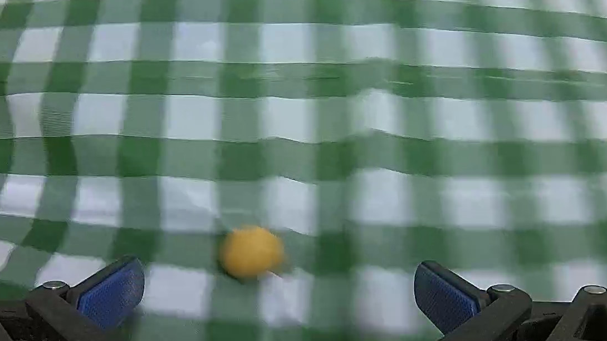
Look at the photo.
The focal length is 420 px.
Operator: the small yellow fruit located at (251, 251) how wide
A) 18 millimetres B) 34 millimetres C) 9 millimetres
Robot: B
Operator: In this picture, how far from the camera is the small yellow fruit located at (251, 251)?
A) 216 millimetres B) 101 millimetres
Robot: A
